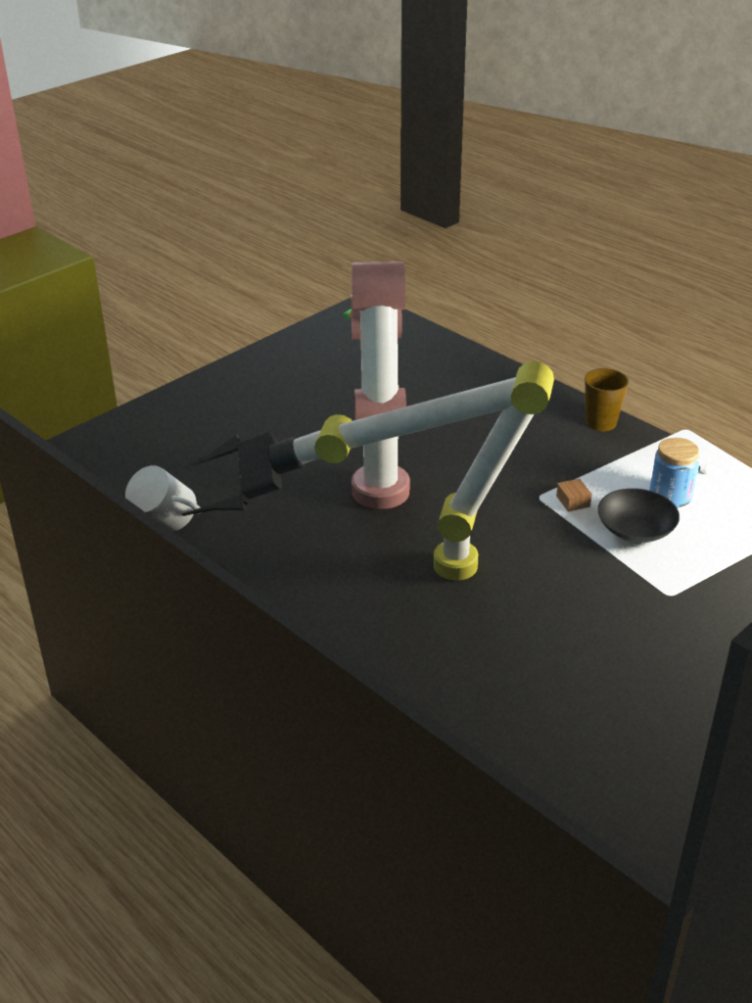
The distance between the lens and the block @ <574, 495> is 2.26 metres.
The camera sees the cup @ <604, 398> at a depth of 2.42 metres.
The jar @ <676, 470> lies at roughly 2.21 metres from the camera.
